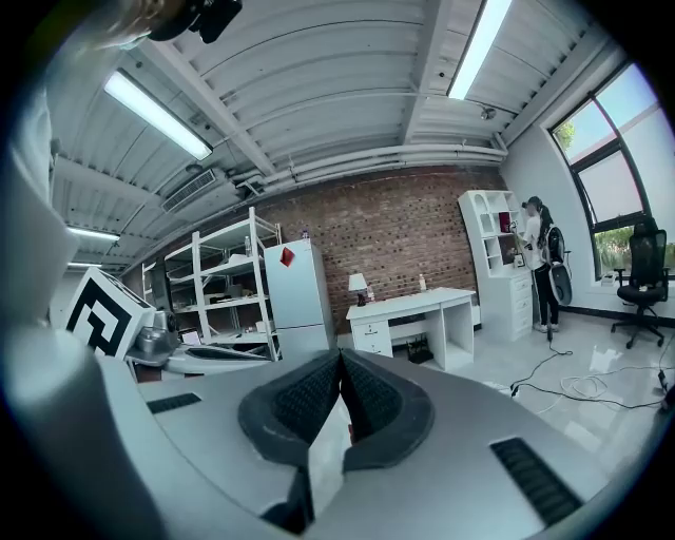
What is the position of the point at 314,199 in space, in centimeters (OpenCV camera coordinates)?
(-38.1, -103.7, 216.8)

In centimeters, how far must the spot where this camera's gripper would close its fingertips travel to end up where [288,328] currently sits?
157.5

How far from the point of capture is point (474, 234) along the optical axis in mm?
1715

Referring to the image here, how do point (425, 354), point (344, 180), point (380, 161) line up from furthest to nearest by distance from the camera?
point (344, 180), point (380, 161), point (425, 354)

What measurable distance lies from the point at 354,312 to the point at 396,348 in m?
0.94

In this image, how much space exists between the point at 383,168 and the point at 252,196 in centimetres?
199.1

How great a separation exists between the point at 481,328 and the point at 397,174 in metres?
2.55

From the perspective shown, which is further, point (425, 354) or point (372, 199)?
point (372, 199)

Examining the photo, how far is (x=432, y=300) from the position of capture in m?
1.36

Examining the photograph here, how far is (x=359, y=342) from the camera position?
4.403 ft

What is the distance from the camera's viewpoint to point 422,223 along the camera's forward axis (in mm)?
1978

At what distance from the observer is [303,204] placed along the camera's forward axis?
218.5cm

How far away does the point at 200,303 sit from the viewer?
160.9 cm

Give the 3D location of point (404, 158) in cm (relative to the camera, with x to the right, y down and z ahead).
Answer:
(85.0, -151.4, 178.7)

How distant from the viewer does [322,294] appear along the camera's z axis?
64.42 inches

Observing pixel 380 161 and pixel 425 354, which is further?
pixel 380 161

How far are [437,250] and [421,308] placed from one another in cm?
107.7

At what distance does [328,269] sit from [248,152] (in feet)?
5.86

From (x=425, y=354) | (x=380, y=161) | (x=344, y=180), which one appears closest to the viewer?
(x=425, y=354)

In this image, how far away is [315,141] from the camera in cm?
178.3

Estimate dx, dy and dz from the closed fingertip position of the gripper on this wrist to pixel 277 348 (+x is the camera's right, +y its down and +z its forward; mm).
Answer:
(-679, 786, 1450)

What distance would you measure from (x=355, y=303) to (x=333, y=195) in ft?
5.04

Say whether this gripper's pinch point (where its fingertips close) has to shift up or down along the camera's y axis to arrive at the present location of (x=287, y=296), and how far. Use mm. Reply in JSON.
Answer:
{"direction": "down", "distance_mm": 200}

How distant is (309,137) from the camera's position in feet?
5.54

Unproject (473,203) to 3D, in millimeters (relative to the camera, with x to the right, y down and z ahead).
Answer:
(1705, -885, 1610)

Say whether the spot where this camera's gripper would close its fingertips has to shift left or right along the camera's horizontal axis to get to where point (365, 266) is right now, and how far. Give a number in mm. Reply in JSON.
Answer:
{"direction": "right", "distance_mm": 324}

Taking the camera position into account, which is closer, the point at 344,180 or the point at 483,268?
the point at 483,268
